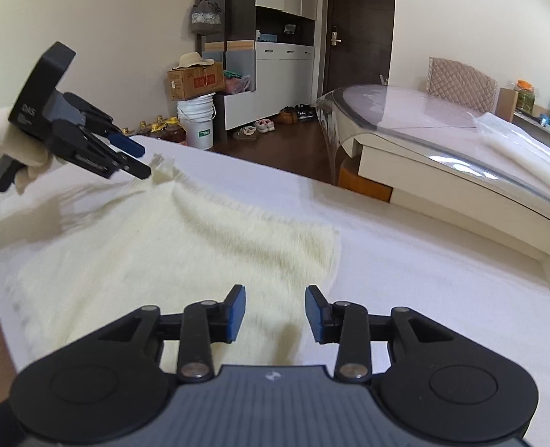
nearer item, the white bucket at (197, 123) vs pixel (149, 258) - Pixel (149, 258)
closest between pixel (454, 48) and the cardboard box at (195, 80) - Pixel (454, 48)
pixel (490, 122) observed depth - 26.3 centimeters
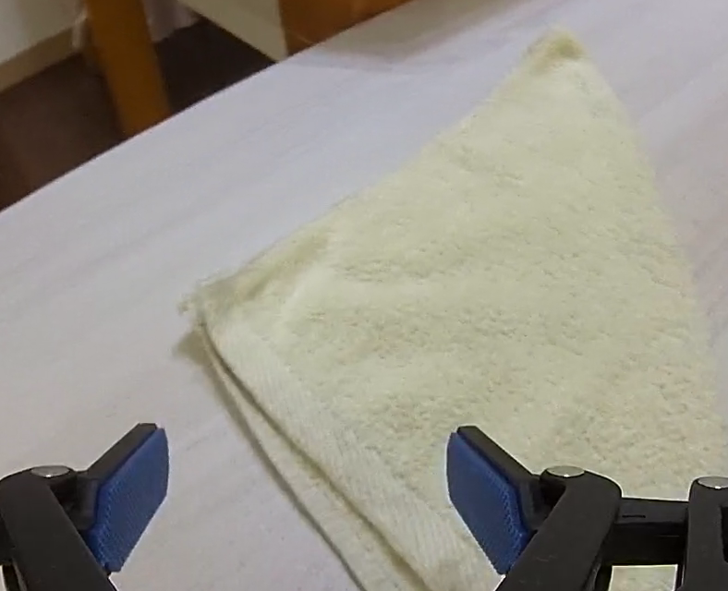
nearer item, the towel at (488, 291) vs pixel (132, 462) - Pixel (132, 462)
closest between pixel (581, 298) and pixel (639, 17) - Pixel (581, 298)
pixel (599, 343) observed depth - 23.6 centimeters
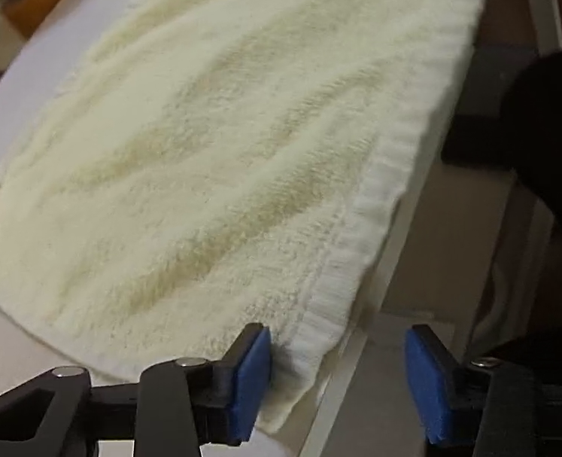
nearer item, pixel (201, 269) vs pixel (60, 278) - Pixel (201, 269)
closest between pixel (251, 205) and pixel (386, 446) - Pixel (251, 205)
pixel (501, 194) observed depth - 48.2 centimeters
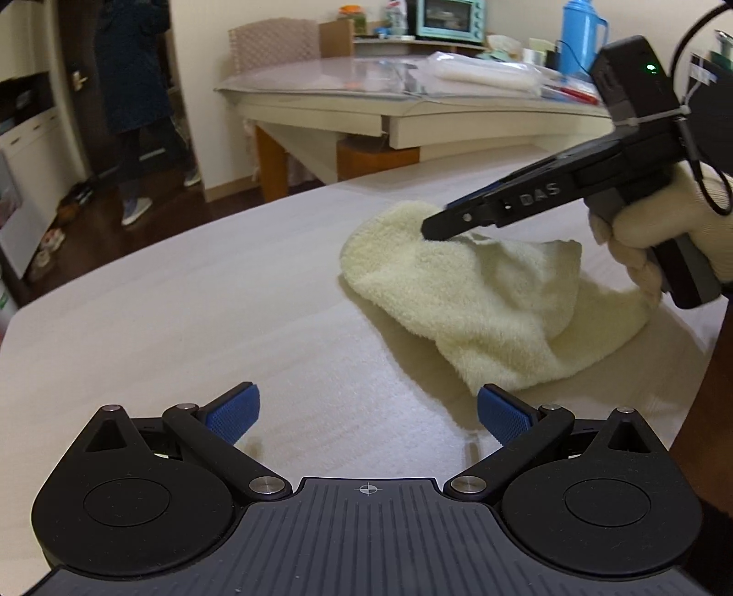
nearer item, pixel (253, 291) vs pixel (516, 25) - Pixel (253, 291)
closest between pixel (403, 455) and pixel (184, 213) - Pixel (403, 455)
pixel (108, 306) observed depth - 23.1 centimeters
